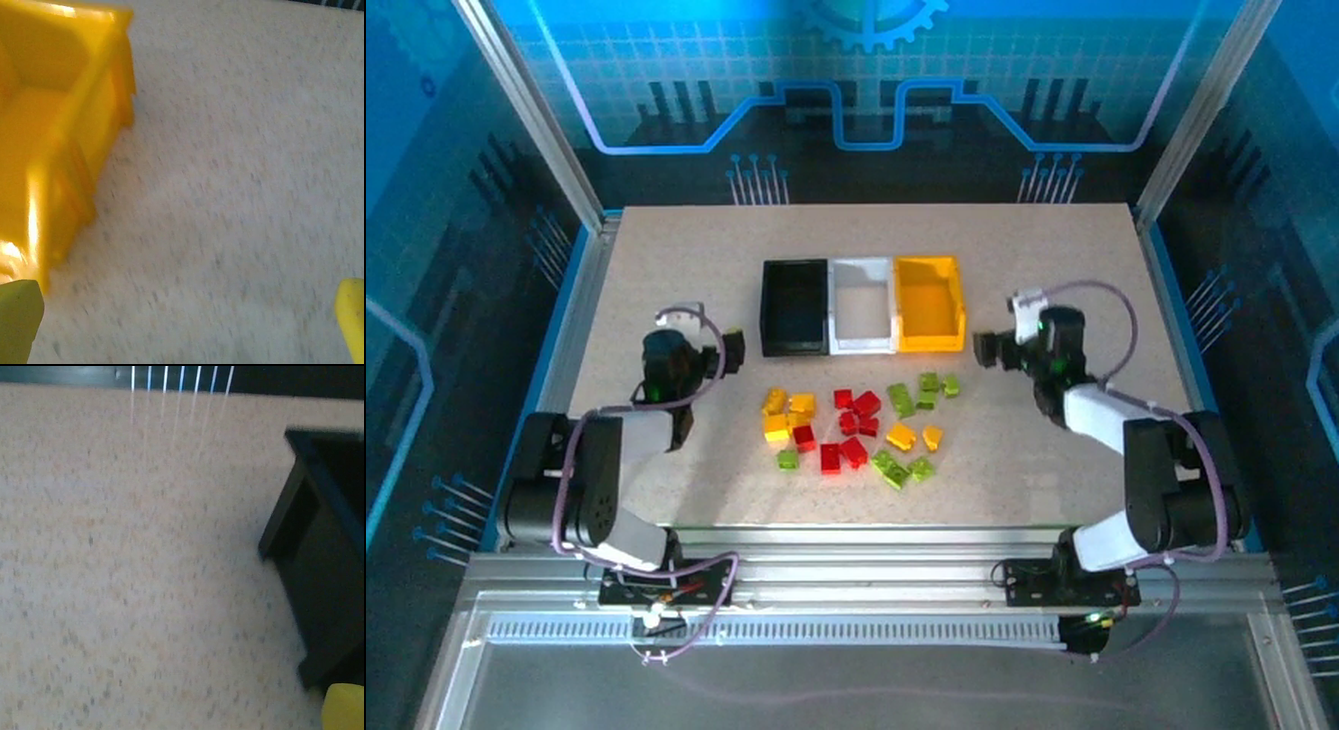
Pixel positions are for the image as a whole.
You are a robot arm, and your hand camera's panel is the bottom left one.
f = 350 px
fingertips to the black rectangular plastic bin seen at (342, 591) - 4.6 inches.
